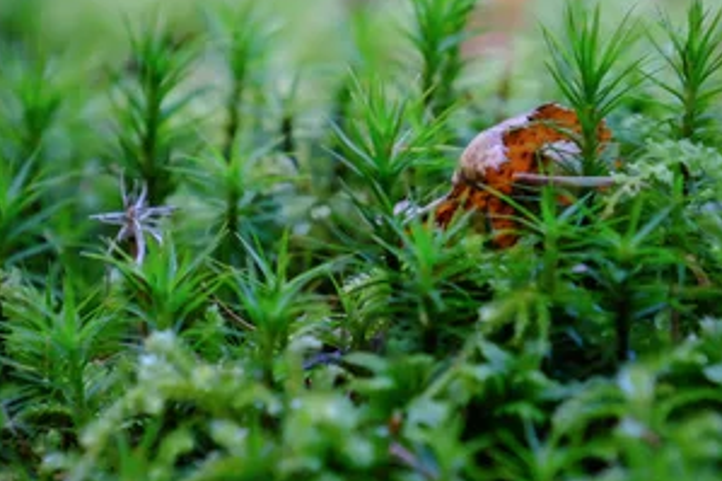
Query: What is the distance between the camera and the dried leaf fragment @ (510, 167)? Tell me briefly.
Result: The distance between the lens and the dried leaf fragment @ (510, 167) is 18.9 cm.
